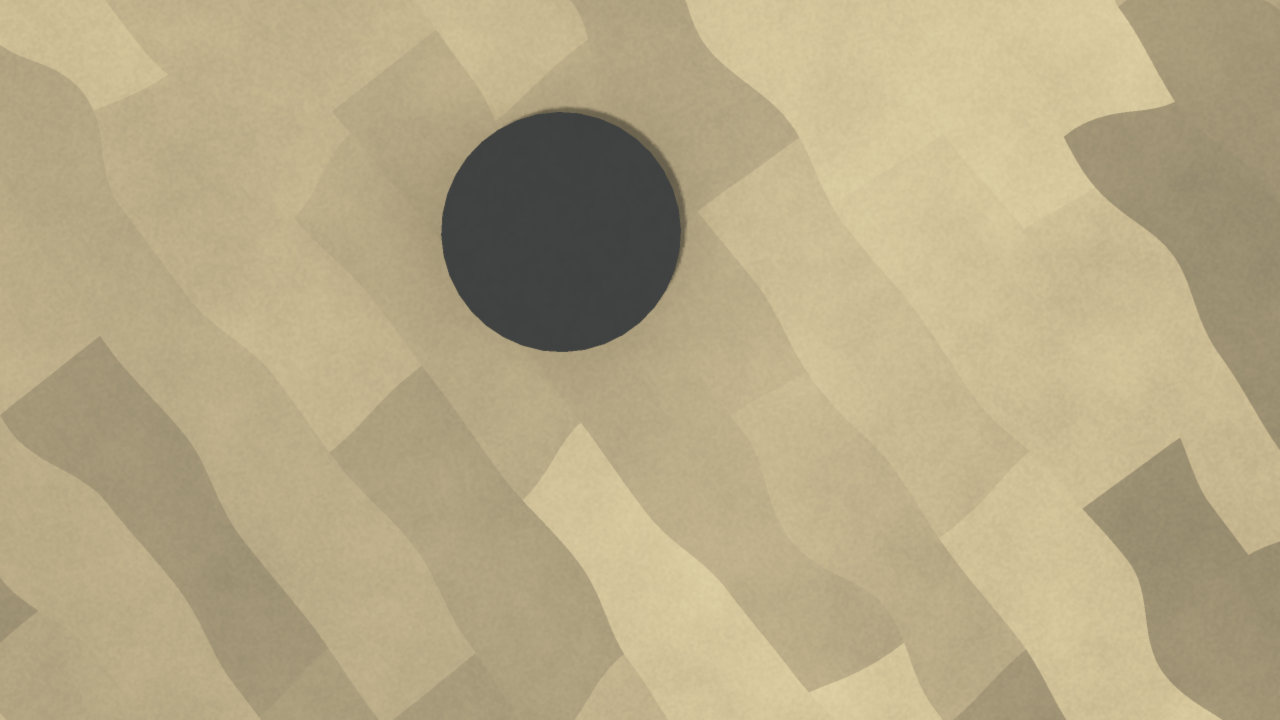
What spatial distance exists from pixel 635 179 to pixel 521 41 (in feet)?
0.116

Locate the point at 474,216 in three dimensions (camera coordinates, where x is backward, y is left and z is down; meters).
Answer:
(-0.361, 0.027, -0.023)

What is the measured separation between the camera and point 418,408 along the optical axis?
0.382 m

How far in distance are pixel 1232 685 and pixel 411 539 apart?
0.470 feet

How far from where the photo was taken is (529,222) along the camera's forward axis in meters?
0.362

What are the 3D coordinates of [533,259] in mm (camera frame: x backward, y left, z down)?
(-362, 17, -16)

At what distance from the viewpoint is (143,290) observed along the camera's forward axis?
1.248 ft

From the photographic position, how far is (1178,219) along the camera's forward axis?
379mm

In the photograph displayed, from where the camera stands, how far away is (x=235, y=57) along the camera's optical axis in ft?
1.239

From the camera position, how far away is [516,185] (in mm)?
361

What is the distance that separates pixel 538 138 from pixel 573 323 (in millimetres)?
30

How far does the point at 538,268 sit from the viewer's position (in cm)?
36.2

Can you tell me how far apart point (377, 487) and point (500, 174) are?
2.38 inches

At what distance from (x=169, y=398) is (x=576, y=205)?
0.260 feet

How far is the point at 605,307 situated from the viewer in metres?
0.362

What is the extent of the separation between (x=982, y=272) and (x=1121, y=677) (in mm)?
74

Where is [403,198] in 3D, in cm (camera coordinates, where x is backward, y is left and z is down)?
(-37.9, 4.0, -2.7)

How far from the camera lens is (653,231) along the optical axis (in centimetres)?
36.2
